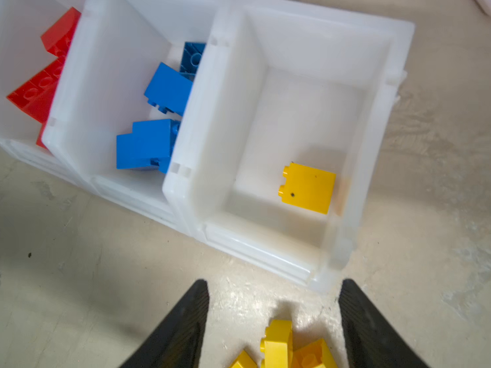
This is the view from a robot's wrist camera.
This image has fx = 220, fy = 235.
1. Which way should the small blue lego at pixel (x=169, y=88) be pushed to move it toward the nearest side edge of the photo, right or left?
Left
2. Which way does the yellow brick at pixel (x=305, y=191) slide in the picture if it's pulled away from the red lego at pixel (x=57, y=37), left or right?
Right
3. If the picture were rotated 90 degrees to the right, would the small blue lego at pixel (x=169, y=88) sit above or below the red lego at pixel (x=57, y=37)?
Below
